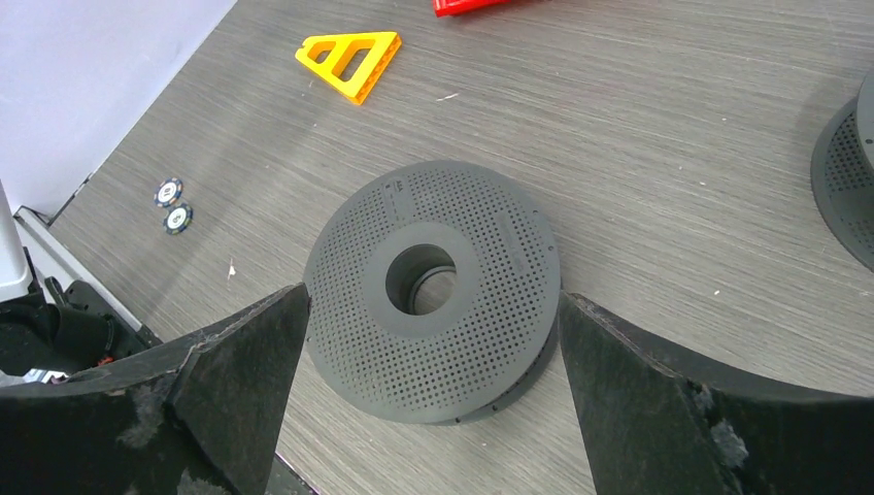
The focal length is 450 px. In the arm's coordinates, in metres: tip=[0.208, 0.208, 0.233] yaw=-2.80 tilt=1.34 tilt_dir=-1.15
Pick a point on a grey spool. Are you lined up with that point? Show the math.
Grey spool: at (435, 368)
Spot straight below the gripper: (510, 375)
Error right in the image ≈ -0.050 m
Error up in the image ≈ 0.007 m
Image right, in the arm's axes = (cos(yaw), sin(yaw)) = (cos(-2.80), sin(-2.80)) = (-0.942, -0.335)
Image up, in the arm's axes = (-sin(yaw), cos(yaw)) = (0.335, -0.942)
Move = error right × image right + error up × image up = -0.050 × (-0.942, -0.335) + 0.007 × (0.335, -0.942) = (0.049, 0.010) m
Target = tip + move = (0.208, 0.208) + (0.049, 0.010) = (0.257, 0.218) m
Distance to move = √(0.049² + 0.010²) = 0.050 m
Lined up (within 0.02 m)? 0.050 ≥ 0.02, so no
